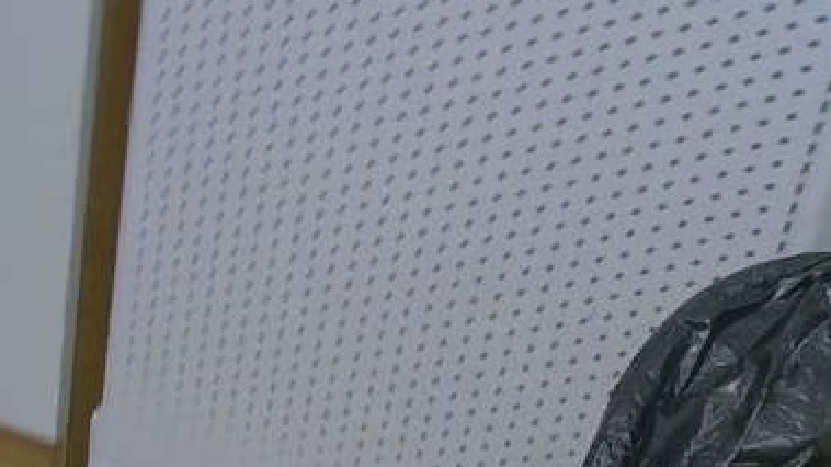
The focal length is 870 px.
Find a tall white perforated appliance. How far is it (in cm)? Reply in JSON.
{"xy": [496, 77], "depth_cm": 60.9}
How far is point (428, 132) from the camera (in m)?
0.631
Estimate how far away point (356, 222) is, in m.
0.663
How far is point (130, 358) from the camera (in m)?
0.750
